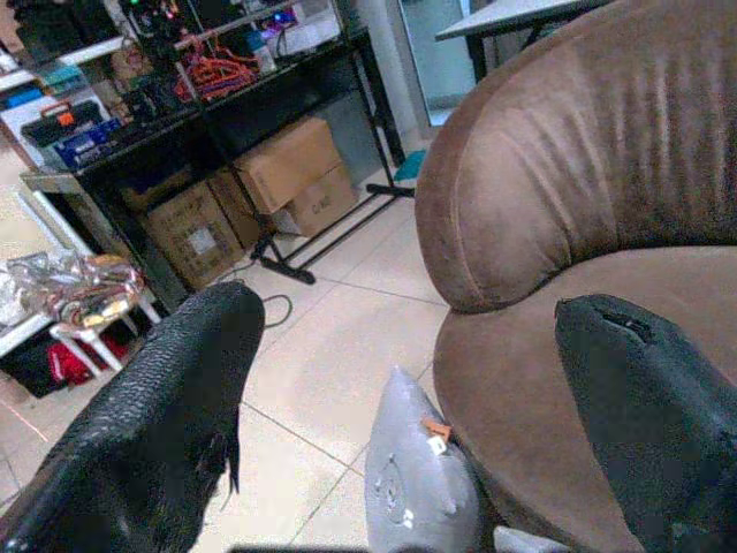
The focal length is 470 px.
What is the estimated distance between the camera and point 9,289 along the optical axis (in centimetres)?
164.3

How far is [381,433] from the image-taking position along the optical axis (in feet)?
2.343

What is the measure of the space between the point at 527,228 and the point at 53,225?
6.153 ft

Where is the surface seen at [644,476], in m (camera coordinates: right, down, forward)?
(0.042, 0.031, 0.072)

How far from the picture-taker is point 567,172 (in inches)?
29.19

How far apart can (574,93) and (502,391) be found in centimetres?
47.2

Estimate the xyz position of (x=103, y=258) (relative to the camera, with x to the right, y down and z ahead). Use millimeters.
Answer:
(-920, -60, 1594)

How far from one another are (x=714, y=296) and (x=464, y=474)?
0.404 m

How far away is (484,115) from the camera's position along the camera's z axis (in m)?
0.731

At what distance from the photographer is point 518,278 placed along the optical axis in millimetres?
751

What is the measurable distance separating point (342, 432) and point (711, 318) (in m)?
0.823

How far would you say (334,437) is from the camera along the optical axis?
45.15 inches

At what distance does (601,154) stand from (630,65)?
0.442 ft

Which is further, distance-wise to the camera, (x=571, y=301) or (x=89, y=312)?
(x=89, y=312)

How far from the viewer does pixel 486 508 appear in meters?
0.605

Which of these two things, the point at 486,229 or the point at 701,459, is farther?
the point at 486,229

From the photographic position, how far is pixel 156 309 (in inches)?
68.36

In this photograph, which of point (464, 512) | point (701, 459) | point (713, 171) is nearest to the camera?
point (701, 459)

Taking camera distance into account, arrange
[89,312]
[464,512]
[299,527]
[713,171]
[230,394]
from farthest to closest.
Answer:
[89,312]
[299,527]
[713,171]
[464,512]
[230,394]

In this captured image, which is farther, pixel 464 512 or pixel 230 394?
pixel 464 512

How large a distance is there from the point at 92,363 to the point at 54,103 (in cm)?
97.9

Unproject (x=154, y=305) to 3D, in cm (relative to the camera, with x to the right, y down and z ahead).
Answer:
(-80.5, 10.9, 173.0)

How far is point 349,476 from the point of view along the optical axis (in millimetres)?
1043
